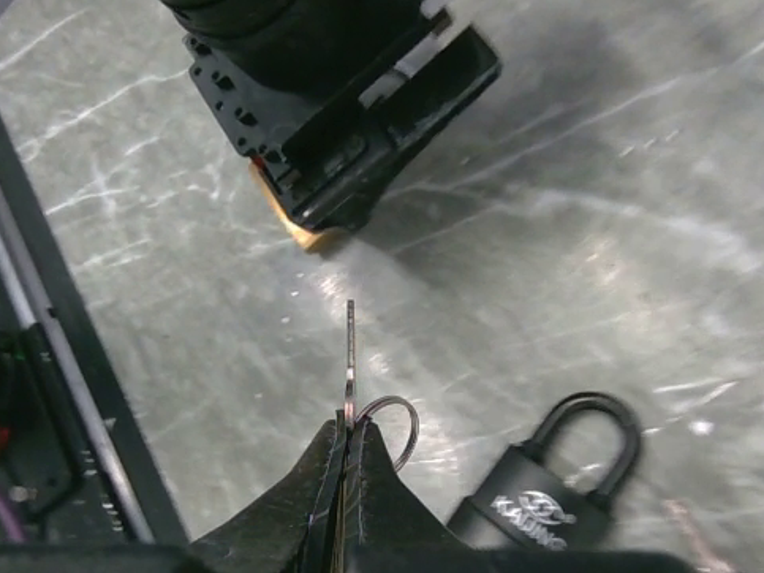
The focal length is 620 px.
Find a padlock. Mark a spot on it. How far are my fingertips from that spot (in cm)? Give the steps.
Where the fingertips would meet: pixel (351, 434), depth ≈ 14.9 cm
Padlock: pixel (522, 507), depth ≈ 25.7 cm
Forward = object depth − fingertip depth = 25.7 − 14.9 = 10.8 cm
Right of the fingertips ≈ 6.7 cm
Down from the fingertips ≈ 4.3 cm
Total distance = √(forward² + right² + down²) = √(10.8² + 6.7² + 4.3²) = 13.4 cm
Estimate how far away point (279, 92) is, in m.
0.232
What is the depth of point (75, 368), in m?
0.410
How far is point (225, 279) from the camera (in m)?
0.362
